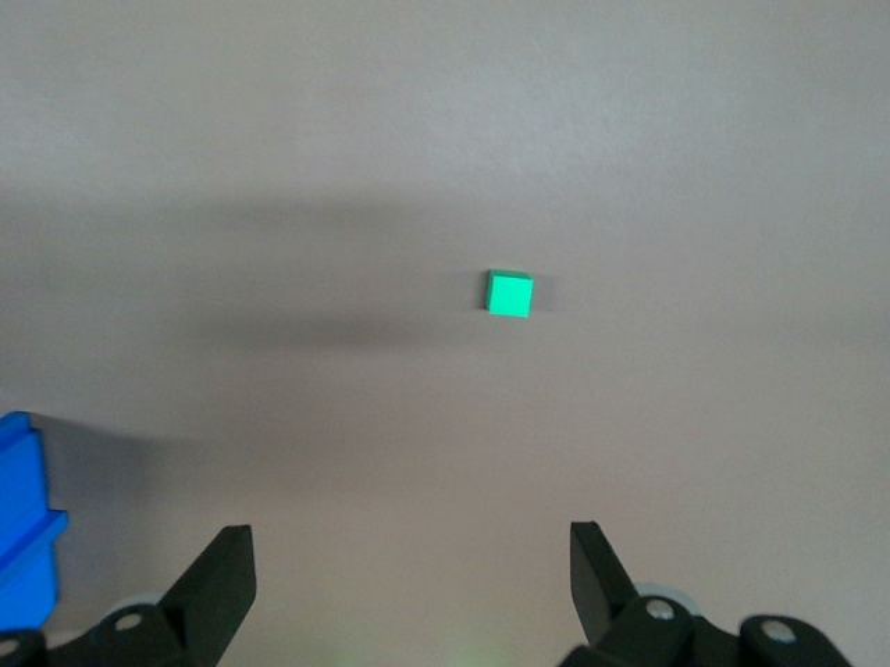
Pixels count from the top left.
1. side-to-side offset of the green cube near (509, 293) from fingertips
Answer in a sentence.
The arm's lateral step to align the jaws with the green cube near (509, 293) is 6.8 centimetres right.
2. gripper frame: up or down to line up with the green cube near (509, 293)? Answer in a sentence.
In the end effector's frame, the vertical direction toward the green cube near (509, 293) is up.
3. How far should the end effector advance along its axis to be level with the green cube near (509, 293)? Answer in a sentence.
The along-axis distance from the fingertips to the green cube near (509, 293) works out to 32.5 centimetres.
